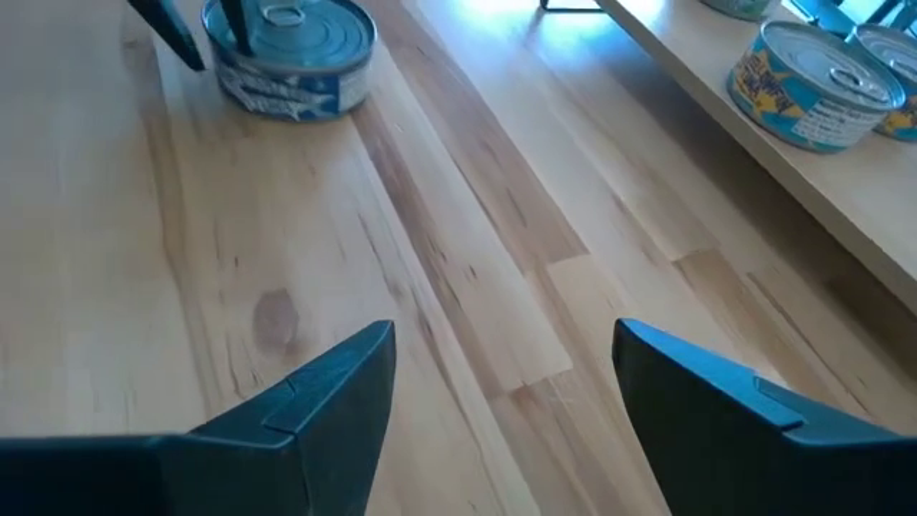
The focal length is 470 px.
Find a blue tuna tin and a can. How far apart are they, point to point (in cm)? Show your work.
Blue tuna tin: pixel (817, 92), depth ≈ 24.5 cm
Can: pixel (301, 80), depth ≈ 23.2 cm
Gap across the image ≈ 26.8 cm
Depth gap = 24.5 − 23.2 = 1.3 cm
Total distance = √(gap across the image² + depth gap²) = √(26.8² + 1.3²) = 26.8 cm
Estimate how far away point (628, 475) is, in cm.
18.0
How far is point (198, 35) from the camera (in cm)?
27.1
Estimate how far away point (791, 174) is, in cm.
25.8
